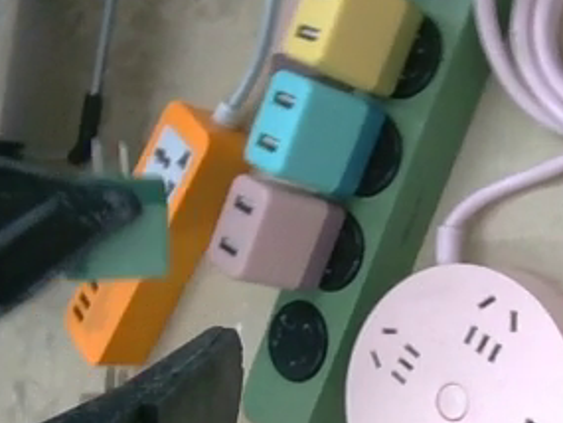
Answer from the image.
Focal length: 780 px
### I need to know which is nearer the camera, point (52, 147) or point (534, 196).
point (534, 196)

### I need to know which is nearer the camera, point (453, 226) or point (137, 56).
point (453, 226)

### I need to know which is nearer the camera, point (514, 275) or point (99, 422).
point (99, 422)

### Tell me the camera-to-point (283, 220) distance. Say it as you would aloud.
thirty-two centimetres

